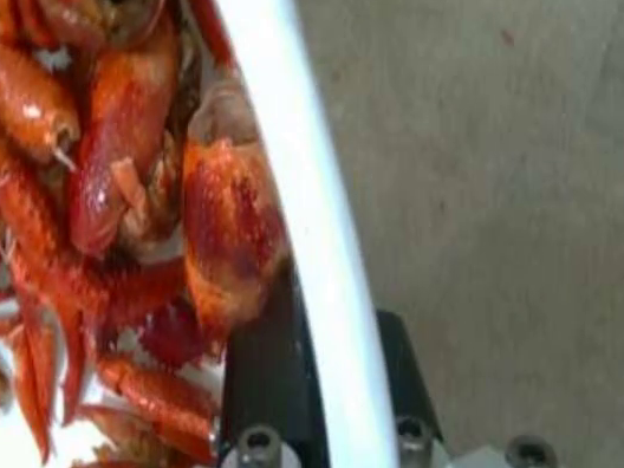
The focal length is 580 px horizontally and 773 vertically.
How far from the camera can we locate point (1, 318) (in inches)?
6.65

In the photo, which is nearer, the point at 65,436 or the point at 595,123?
the point at 65,436

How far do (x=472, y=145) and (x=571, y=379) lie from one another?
0.246 meters

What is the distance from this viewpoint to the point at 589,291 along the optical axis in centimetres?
70.9

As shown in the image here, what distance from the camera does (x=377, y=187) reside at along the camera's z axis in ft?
2.558

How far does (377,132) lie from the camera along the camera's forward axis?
0.764 m

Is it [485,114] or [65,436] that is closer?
[65,436]

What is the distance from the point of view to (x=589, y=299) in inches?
27.98

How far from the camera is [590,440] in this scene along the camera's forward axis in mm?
747

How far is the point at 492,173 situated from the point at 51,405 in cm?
62.9

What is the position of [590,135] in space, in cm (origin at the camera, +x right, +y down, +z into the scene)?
(30.6, -8.1, 67.9)

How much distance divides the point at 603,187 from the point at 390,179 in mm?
240

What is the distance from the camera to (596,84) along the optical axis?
0.669m

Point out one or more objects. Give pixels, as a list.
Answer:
- shrimp (34, 125)

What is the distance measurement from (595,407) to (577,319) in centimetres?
9.0

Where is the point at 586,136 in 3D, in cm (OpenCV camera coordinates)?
(30.3, -8.0, 67.9)

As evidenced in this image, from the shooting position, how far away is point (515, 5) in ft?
2.239
